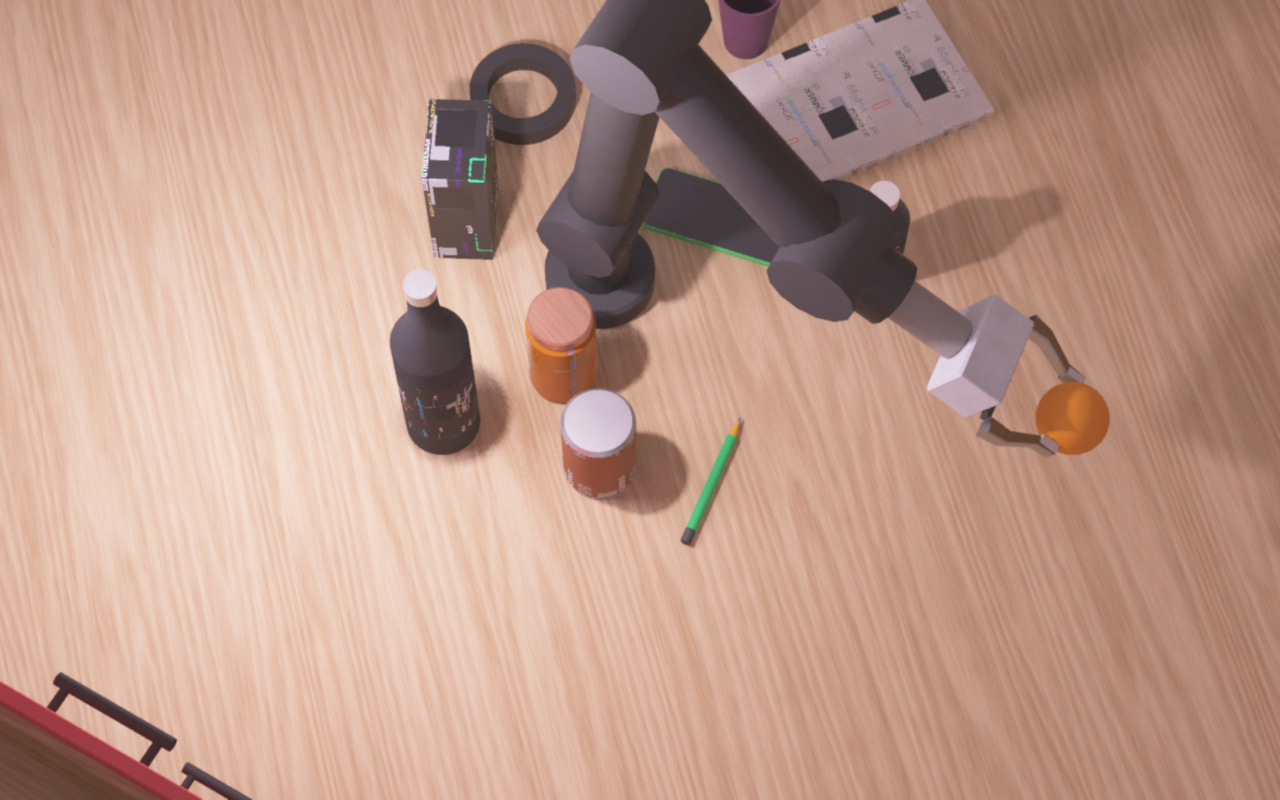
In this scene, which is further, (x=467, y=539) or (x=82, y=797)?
(x=467, y=539)

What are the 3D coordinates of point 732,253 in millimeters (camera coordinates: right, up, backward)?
(97, 154, -2554)

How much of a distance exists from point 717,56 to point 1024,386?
0.507m

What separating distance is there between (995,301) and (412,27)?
80.2cm

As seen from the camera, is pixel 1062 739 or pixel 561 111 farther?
pixel 561 111

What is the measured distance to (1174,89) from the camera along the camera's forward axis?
2.648 m

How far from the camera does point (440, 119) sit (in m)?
2.438

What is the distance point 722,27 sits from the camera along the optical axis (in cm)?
263.4

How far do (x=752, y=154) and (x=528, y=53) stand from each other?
1.947ft

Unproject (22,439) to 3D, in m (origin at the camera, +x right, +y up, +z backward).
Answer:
(-0.629, -0.040, -2.469)

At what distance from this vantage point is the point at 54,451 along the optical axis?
8.083 feet

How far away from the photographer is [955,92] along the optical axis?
2.632 m

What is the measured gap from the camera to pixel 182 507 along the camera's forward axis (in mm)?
2438

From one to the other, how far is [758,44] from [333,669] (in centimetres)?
82.3

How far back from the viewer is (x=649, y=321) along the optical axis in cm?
252.7

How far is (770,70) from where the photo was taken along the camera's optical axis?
2644 mm

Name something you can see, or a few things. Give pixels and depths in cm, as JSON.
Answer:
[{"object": "jar", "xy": [561, 344], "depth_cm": 236.8}, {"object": "phone", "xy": [707, 217], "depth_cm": 257.0}]

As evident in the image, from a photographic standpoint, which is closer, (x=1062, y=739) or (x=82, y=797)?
(x=82, y=797)
